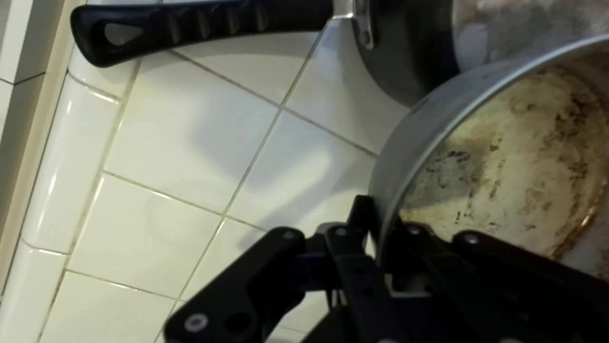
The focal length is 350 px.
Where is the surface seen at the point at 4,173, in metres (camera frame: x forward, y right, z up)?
(0.348, -0.300, 0.001)

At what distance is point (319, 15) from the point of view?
0.720 feet

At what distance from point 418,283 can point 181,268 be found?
0.28 metres

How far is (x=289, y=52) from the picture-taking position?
25.8 centimetres

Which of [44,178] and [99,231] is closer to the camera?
[44,178]

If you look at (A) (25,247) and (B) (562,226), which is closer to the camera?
(B) (562,226)

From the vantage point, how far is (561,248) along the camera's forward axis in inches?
8.05

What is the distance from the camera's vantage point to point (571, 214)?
198 millimetres

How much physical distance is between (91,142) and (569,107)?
31.0cm

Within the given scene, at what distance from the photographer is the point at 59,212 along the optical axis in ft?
0.95

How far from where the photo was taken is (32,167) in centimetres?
37.7

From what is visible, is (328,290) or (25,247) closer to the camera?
(328,290)

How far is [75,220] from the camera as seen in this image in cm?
29.7

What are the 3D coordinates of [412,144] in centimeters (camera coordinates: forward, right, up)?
(14.1, 4.3, 1.2)

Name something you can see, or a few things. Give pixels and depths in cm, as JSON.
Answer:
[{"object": "saucepan", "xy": [504, 162], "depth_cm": 18.8}, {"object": "counter", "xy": [157, 215], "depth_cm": 30.5}]

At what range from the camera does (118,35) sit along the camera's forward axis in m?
0.22

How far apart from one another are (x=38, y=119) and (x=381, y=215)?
1.237ft

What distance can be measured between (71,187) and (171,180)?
7.8 centimetres
